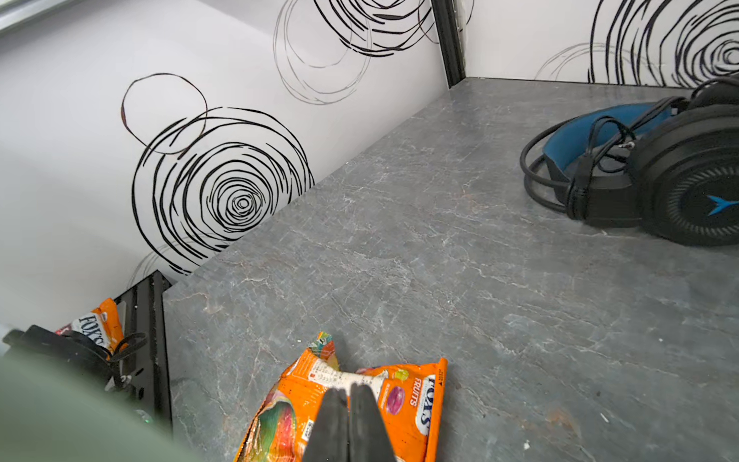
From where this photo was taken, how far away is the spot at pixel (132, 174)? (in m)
That's 0.507 meters.
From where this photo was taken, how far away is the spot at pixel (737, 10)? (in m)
That's 0.414 meters.
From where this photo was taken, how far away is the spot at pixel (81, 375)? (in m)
That's 0.271 meters.
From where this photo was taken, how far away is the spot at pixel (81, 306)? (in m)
That's 0.536 meters.
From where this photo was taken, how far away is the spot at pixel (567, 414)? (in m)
That's 0.248 meters.
